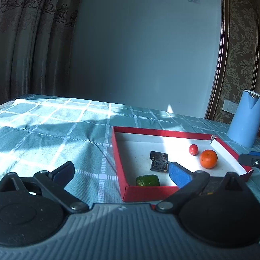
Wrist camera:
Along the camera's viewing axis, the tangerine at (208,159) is 295 millimeters out.
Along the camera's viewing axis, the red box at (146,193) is 183 millimeters out.
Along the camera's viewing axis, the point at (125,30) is 1011 millimeters out.
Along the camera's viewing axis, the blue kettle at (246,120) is 481 millimeters out.
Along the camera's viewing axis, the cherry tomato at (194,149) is 338 millimeters out.
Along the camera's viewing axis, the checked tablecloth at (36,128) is 312 millimeters out.
